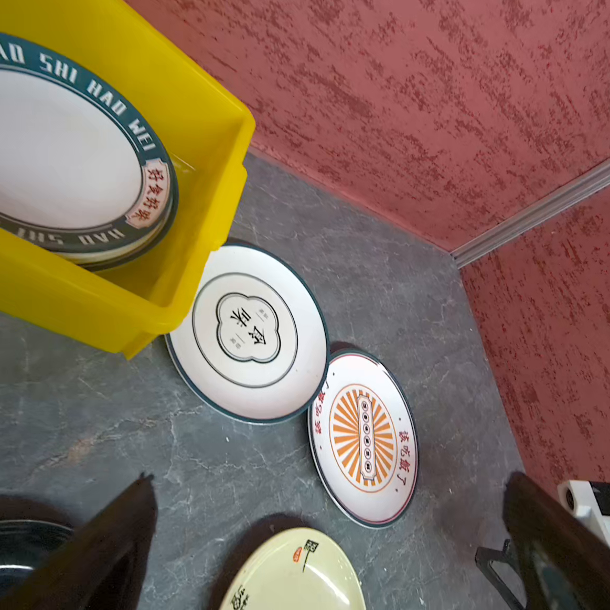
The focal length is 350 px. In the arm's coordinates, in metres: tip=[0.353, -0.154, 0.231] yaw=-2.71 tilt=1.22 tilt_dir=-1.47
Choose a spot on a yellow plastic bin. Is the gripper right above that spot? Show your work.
Yellow plastic bin: at (101, 34)
Where the gripper would land: (97, 540)
Gap right in the picture ≈ -0.132 m
Gap up in the picture ≈ 0.338 m
Picture right, in the arm's axes = (cos(yaw), sin(yaw)) = (cos(-2.71), sin(-2.71)) = (-0.908, -0.418)
Picture up, in the arm's axes = (-sin(yaw), cos(yaw)) = (0.418, -0.908)
Move = gap right * picture right + gap up * picture up = -0.132 * (-0.908, -0.418) + 0.338 * (0.418, -0.908) = (0.261, -0.252) m
New position = tip + move = (0.353, -0.154) + (0.261, -0.252) = (0.614, -0.406) m
Distance to move = sqrt(0.261^2 + (-0.252)^2) = 0.363 m
Lined up (within 0.02 m)? 0.363 >= 0.02, so no
